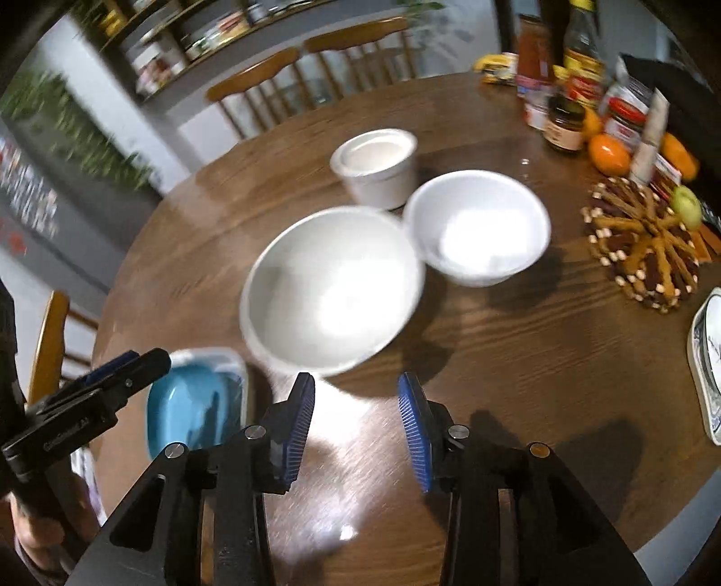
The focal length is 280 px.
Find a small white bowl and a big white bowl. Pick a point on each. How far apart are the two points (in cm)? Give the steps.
Small white bowl: at (479, 226), depth ≈ 23.5 cm
Big white bowl: at (336, 286), depth ≈ 25.0 cm
Gap in the image plane ≈ 14.4 cm
Depth gap = 25.0 - 23.5 = 1.5 cm
Total distance = √(gap in the image plane² + depth gap²) = √(14.4² + 1.5²) = 14.5 cm
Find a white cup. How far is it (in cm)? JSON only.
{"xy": [384, 169], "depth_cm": 22.6}
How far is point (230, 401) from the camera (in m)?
0.214
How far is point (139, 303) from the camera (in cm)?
38.6
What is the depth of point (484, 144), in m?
0.297
